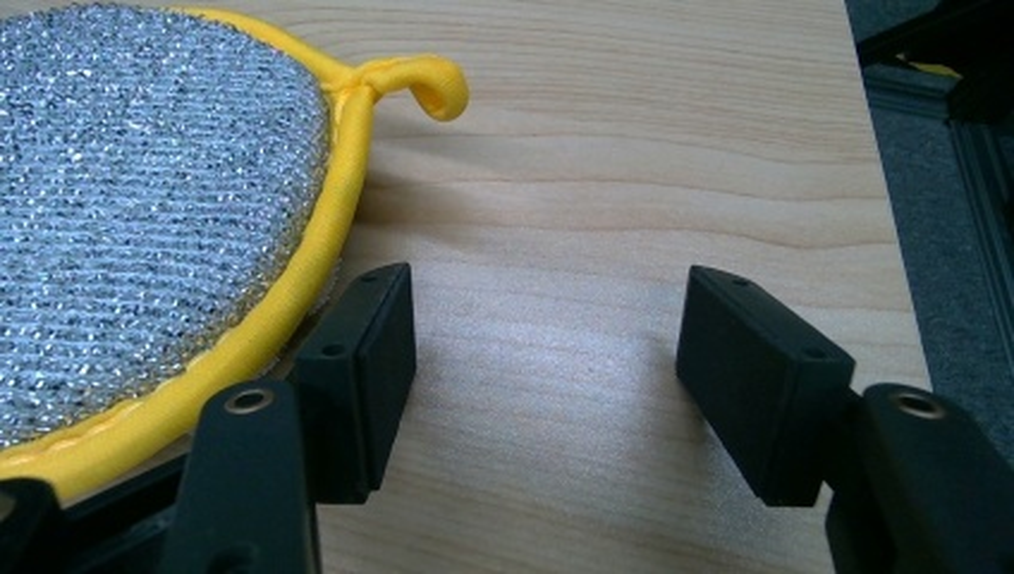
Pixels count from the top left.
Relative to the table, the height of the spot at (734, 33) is 0.000m.
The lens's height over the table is 0.106m.
